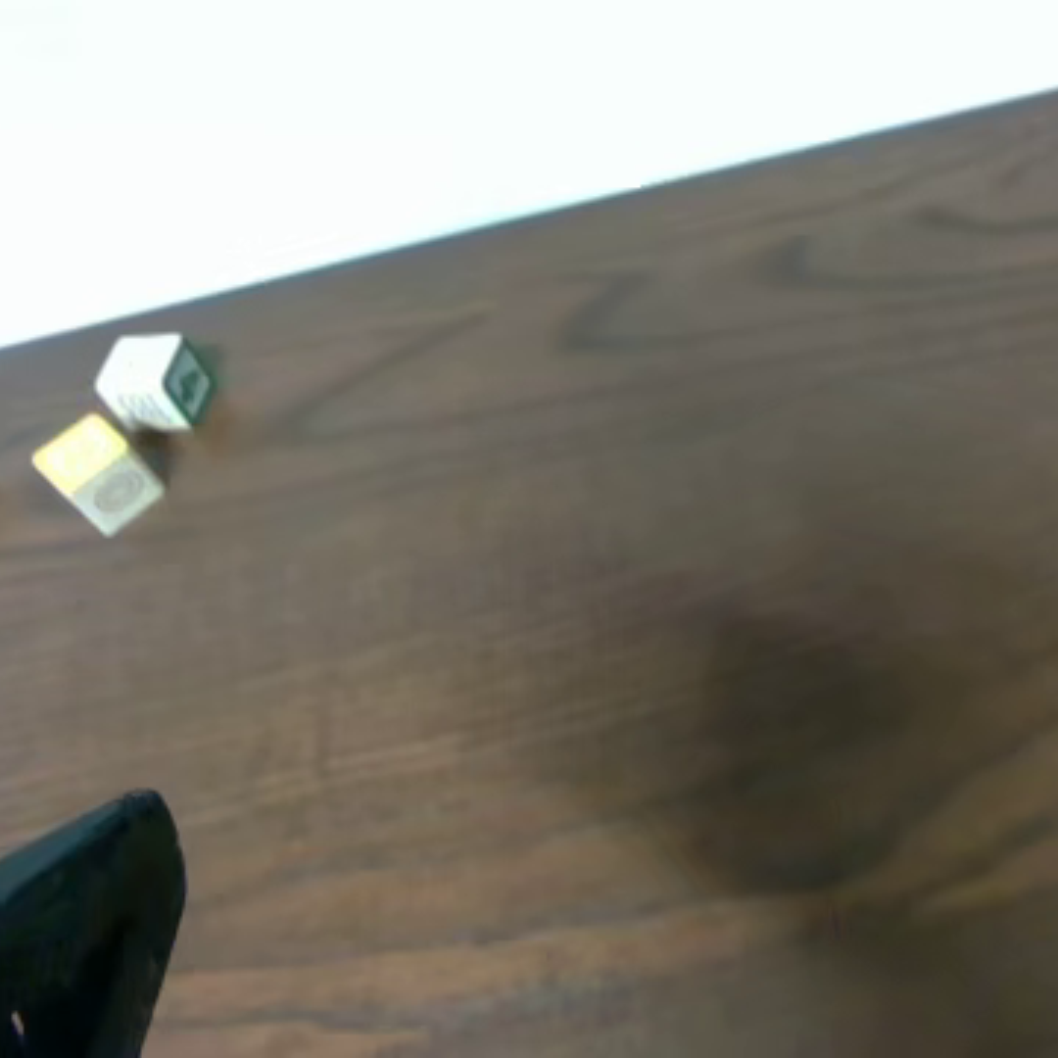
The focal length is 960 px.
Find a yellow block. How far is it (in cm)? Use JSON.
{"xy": [89, 445], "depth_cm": 37.2}
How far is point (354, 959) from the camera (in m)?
0.28
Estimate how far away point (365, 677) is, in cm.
33.2
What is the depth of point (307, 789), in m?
0.31
